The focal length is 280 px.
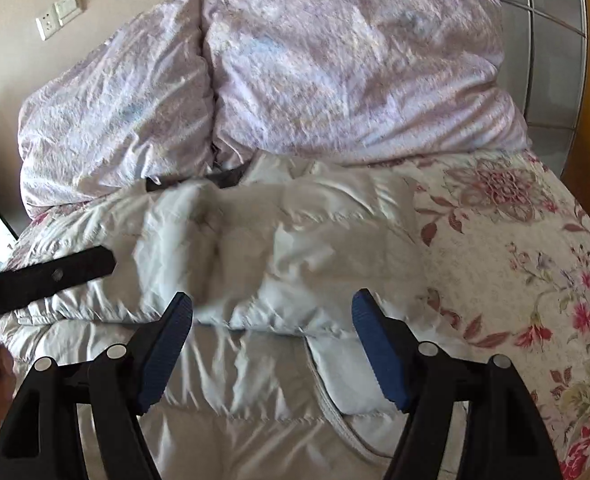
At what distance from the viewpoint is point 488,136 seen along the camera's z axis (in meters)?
0.361

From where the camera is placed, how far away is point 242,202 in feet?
0.935

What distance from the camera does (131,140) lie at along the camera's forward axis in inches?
15.90

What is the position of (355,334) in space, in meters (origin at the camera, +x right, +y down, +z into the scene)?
(0.045, 0.069, 0.192)

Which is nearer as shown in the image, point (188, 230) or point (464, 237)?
point (188, 230)

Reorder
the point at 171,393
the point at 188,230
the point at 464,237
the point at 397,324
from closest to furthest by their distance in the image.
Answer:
the point at 397,324, the point at 171,393, the point at 188,230, the point at 464,237

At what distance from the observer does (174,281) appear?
21.2 cm

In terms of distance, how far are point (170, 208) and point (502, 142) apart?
20.75 inches

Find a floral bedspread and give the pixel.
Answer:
(543, 272)

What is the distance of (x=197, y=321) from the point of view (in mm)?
219

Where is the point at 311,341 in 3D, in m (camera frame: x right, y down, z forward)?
(0.014, 0.077, 0.200)

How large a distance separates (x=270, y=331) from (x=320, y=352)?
0.041 metres

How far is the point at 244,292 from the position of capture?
213 millimetres

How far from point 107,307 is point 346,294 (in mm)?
222

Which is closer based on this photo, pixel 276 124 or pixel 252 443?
pixel 252 443

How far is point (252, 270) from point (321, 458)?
15.7 cm

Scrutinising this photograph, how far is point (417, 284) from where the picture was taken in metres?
0.197

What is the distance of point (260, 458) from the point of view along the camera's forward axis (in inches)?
5.73
